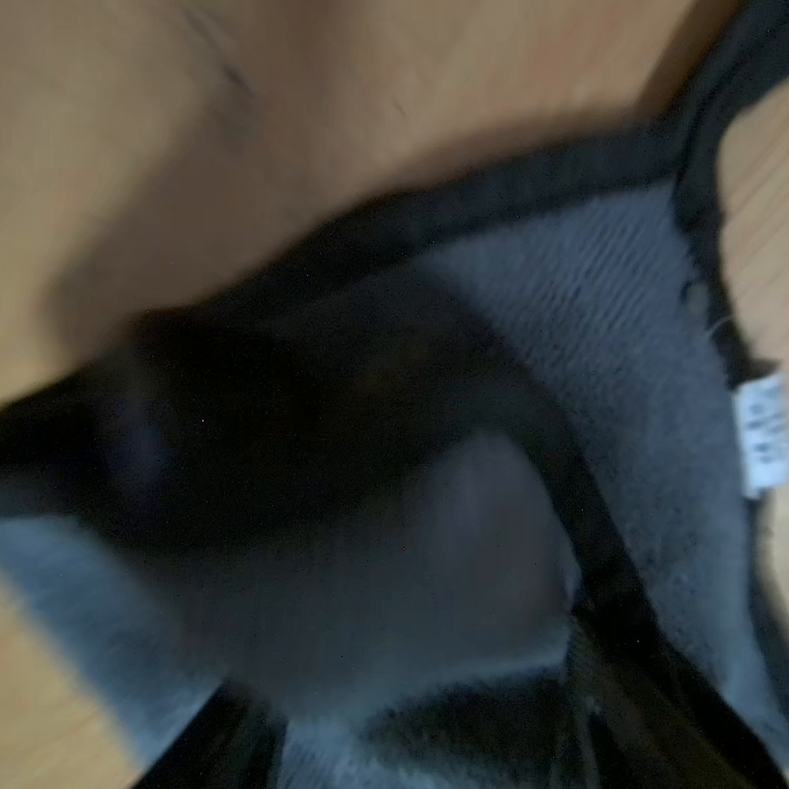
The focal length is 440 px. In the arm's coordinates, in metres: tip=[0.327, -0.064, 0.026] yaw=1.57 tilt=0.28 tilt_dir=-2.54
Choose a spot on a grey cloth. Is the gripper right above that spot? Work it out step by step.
Grey cloth: at (601, 328)
Going straight down, the gripper lands at: (428, 591)
Offset right in the picture ~ 0.034 m
Offset up in the picture ~ 0.063 m
Picture right, in the arm's axes = (cos(yaw), sin(yaw)) = (cos(1.57), sin(1.57)) = (0.001, 1.000)
Picture up, in the arm's axes = (-sin(yaw), cos(yaw)) = (-1.000, 0.001)
Move = offset right * picture right + offset up * picture up = 0.034 * (0.001, 1.000) + 0.063 * (-1.000, 0.001) = (-0.063, 0.034) m
Target = tip + move = (0.327, -0.064) + (-0.063, 0.034) = (0.264, -0.030) m
Distance to move = sqrt((-0.063)**2 + 0.034**2) = 0.072 m
Lined up (within 0.02 m)? 0.072 >= 0.02, so no
